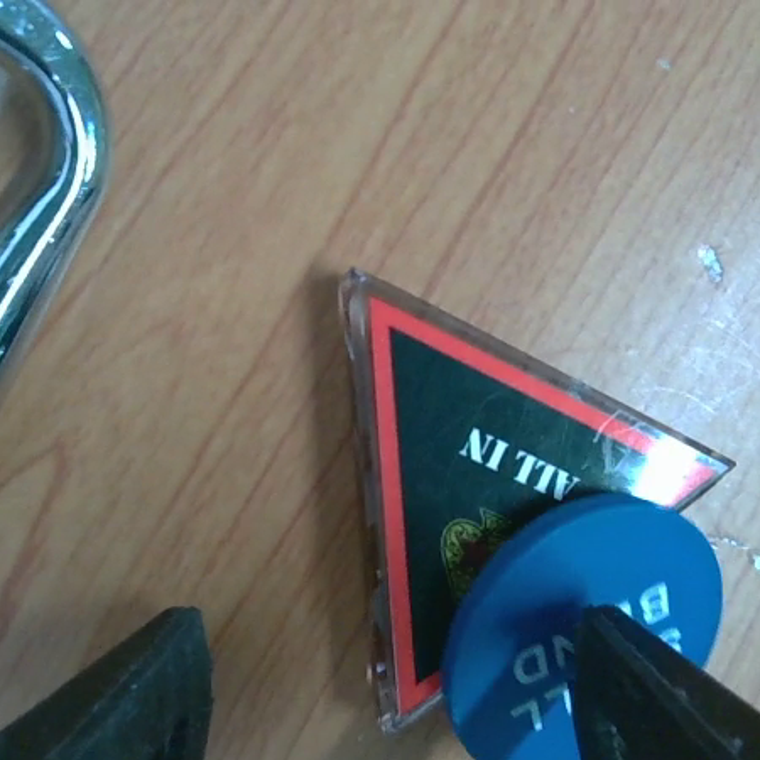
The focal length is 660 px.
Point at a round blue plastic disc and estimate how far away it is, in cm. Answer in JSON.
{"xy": [627, 553], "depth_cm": 9.7}
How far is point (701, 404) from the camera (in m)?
0.11
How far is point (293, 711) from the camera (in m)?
0.10
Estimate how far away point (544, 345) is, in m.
0.11
